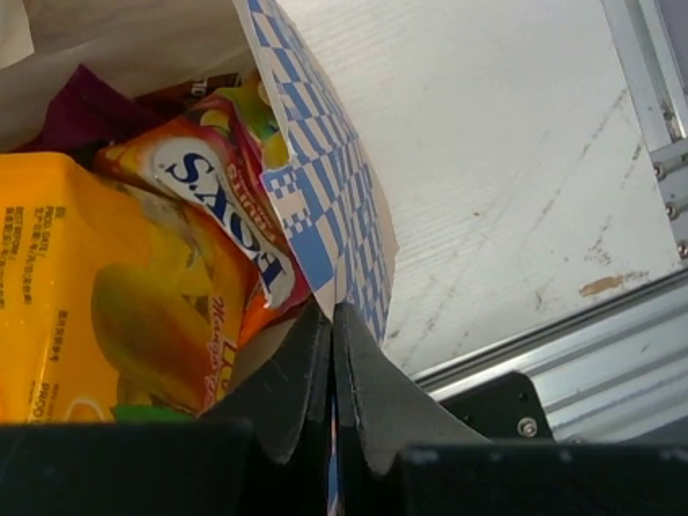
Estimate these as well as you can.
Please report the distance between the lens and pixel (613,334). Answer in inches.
Approx. 17.1 in

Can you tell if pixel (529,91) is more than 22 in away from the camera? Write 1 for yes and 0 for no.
0

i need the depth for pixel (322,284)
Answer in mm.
Approx. 142 mm

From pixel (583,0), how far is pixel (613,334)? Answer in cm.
Approx. 22.2 cm

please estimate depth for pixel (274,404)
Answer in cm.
Approx. 8.7 cm

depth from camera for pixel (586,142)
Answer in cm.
Approx. 42.3 cm

